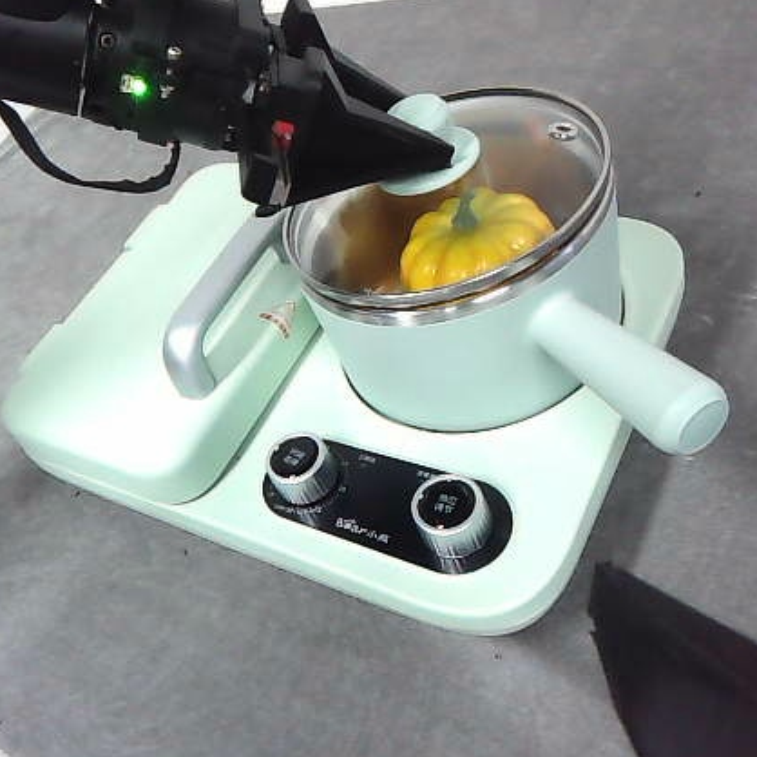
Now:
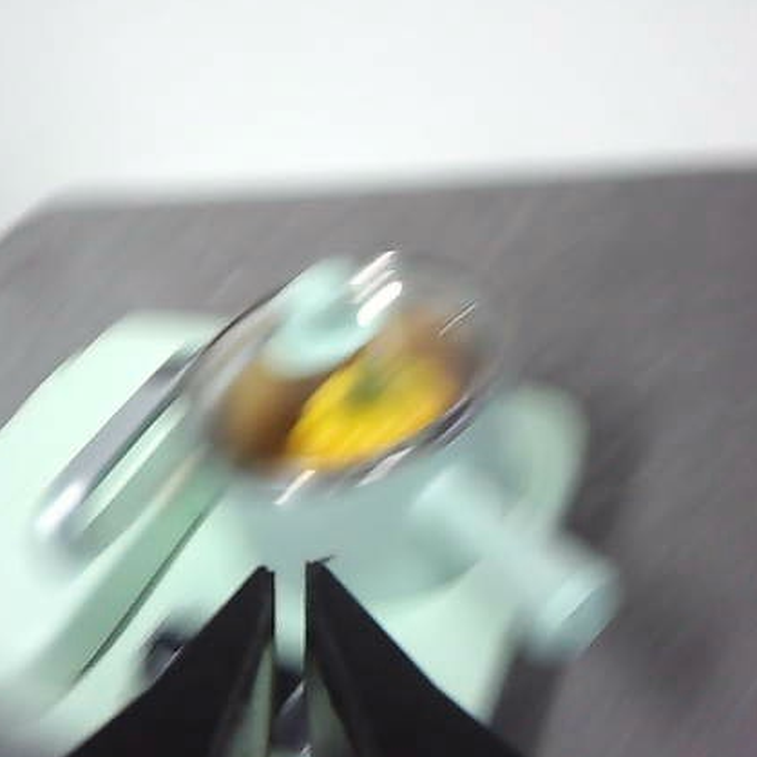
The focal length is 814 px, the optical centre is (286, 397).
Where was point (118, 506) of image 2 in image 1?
[233, 340]
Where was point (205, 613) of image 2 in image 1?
[319, 436]
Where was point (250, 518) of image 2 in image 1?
[364, 347]
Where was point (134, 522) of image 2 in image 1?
[248, 355]
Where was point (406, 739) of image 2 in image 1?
on the gripper
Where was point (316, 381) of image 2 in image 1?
[419, 212]
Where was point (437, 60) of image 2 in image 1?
out of view
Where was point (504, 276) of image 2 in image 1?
[606, 93]
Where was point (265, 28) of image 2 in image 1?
out of view
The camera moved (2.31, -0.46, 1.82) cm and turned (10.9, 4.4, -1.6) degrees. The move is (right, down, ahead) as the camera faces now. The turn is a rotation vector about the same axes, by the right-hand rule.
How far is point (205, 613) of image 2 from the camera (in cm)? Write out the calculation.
In image 1: (319, 436)
Lens distortion: small
With the camera's turn undone = (319, 436) rotated by (-10.9, -4.4, 1.6) degrees = (253, 595)
Shift in x = 253 − 205 = 48 px
Pixels from centre = 253 − 286 = -33 px
Depth = (focal length × move right − pixels from centre × move ahead) / shift = (814 × 2.31 − (-33) × 1.82) / 48 = (1880.34 − (-60.06)) / 48 = 1940.4 / 48 = 40.4 cm
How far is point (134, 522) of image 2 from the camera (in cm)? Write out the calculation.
In image 1: (248, 355)
Lens distortion: small
With the camera's turn undone = (248, 355) rotated by (-10.9, -4.4, 1.6) degrees = (183, 509)
Shift in x = 183 − 134 = 49 px
Pixels from centre = 183 − 286 = -103 px
Depth = (focal length × move right − pixels from centre × move ahead) / shift = (814 × 2.31 − (-103) × 1.82) / 49 = (1880.34 − (-187.46)) / 49 = 2067.8 / 49 = 42.2 cm
